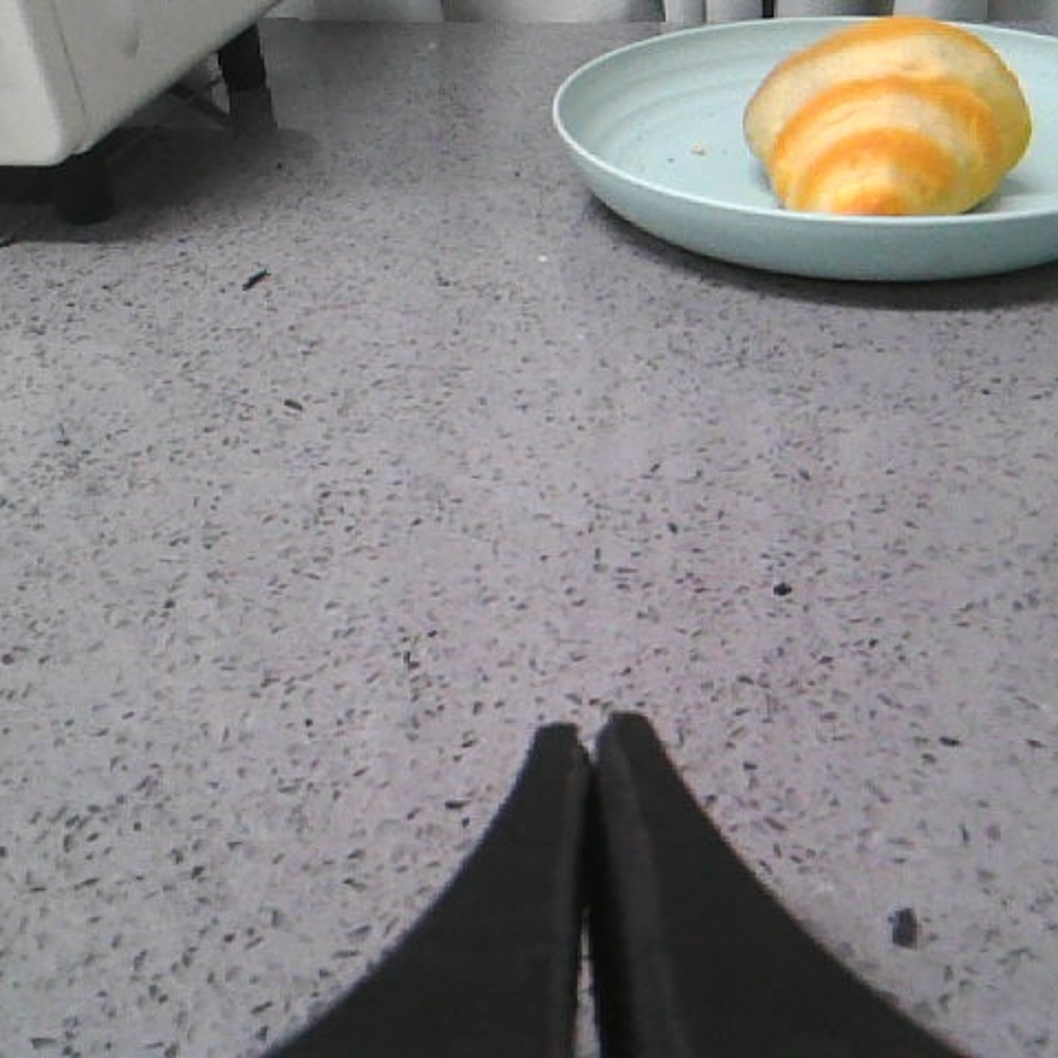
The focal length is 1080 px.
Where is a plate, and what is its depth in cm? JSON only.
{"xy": [646, 115], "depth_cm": 40.0}
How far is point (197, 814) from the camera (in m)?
0.167
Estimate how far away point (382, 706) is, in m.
0.184
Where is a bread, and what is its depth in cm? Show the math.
Location: (895, 115)
Edges: (743, 115), (1028, 115)
Size in the image = 1028 - 743 = 285 px
True size ≈ 8.4 cm
Distance = focal length · true size / size in the image = 1080 · 8.4 / 285 = 31.8 cm
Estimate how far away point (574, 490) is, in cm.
23.2
